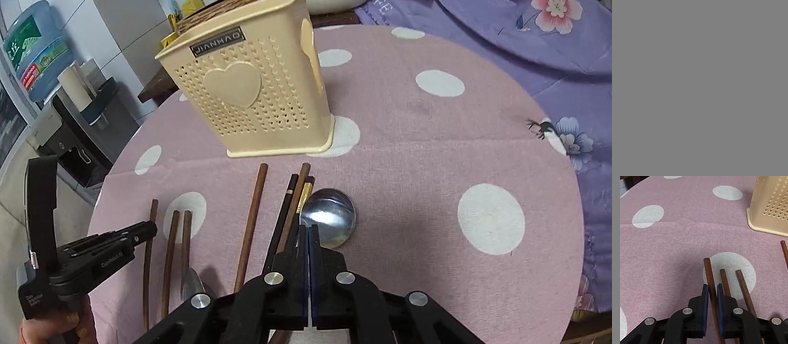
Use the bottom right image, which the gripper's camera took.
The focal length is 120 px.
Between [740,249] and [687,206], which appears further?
[687,206]

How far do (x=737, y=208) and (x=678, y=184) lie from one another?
17.3 centimetres

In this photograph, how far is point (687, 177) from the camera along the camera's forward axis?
0.299m

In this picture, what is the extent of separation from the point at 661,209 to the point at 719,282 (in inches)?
7.10

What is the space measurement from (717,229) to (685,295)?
0.375 feet

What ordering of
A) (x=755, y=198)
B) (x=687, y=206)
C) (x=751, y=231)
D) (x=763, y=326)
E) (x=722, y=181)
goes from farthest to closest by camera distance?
(x=722, y=181) > (x=687, y=206) > (x=751, y=231) > (x=755, y=198) > (x=763, y=326)

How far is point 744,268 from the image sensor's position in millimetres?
163

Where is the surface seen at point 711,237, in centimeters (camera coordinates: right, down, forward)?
(1.2, -3.5, 18.8)

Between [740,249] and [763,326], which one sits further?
[740,249]

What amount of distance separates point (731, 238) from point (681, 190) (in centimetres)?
17.8

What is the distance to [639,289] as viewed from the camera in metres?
0.148

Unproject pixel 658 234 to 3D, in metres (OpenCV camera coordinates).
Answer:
(-0.076, -0.041, 0.192)

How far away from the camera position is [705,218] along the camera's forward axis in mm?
209

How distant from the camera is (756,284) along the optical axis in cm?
15.1

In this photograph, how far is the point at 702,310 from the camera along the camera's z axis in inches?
3.31

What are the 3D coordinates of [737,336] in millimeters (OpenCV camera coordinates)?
(20, 49, 66)

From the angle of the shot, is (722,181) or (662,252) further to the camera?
(722,181)

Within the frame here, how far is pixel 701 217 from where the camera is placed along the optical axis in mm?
210

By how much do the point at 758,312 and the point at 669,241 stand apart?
16.0 cm

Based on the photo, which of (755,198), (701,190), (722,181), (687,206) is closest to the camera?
(755,198)

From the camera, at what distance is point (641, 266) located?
164 mm

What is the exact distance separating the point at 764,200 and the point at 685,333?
177mm

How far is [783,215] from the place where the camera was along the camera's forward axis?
15.5 cm
